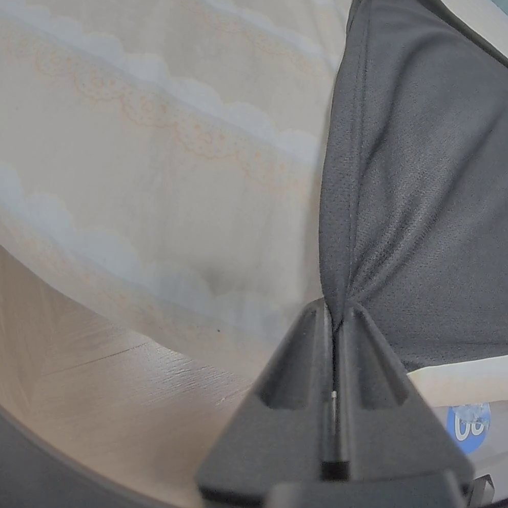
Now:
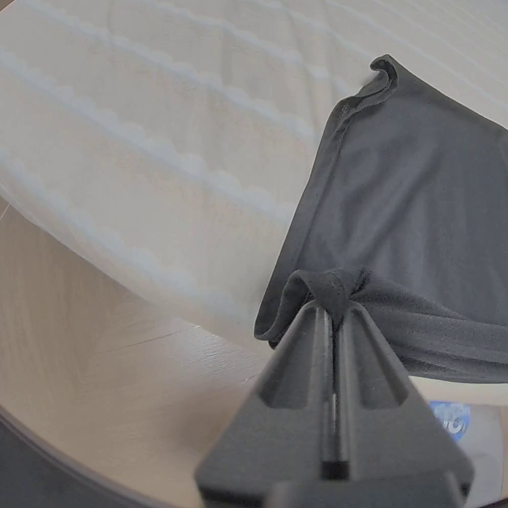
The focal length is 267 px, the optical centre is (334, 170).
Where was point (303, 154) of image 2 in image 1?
[311, 72]
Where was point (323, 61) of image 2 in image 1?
out of view
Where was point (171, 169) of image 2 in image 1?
[113, 72]
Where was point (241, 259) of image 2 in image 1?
[220, 213]
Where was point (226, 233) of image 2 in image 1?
[195, 169]
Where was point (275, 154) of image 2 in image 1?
[272, 66]
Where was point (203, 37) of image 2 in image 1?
out of view
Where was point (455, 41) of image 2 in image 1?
hidden
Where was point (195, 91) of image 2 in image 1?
out of view
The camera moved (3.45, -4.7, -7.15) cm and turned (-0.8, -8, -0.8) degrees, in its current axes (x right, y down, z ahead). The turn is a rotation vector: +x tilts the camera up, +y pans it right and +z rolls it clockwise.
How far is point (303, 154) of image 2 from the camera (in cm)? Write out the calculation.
Same point in image 1: (311, 72)
Lens distortion: small
Corrected for the turn = (311, 72) rotated by (0.8, 8, 0.8) degrees = (350, 68)
Disparity in y = 68 - 154 = -86 px
Pixels from centre = 68 - 170 = -102 px
Depth = (focal length * move down - pixels from centre * move ahead) / disparity = (267 * (-4.7) - (-102) * (-7.15)) / (-86) = (-1254.9 - 729.3) / (-86) = -1984.2 / (-86) = 23.1 cm
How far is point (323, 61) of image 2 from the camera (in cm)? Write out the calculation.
Same point in image 1: out of view, so can't triangulate
Depth: about 28.6 cm
